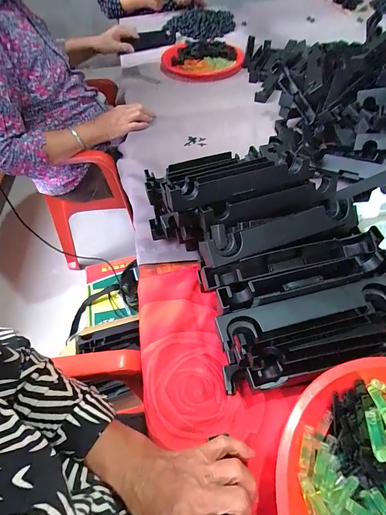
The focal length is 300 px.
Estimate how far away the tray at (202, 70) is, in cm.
93.7
